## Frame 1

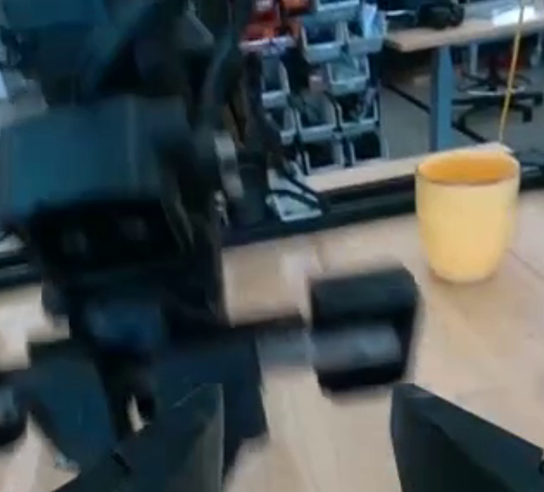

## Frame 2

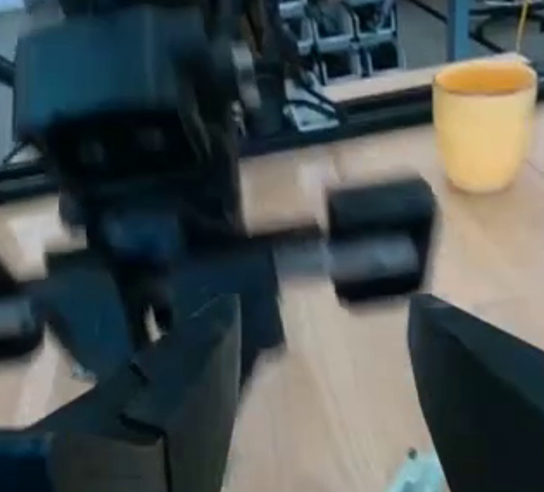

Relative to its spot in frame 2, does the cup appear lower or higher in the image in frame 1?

lower

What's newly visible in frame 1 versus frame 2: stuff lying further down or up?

up

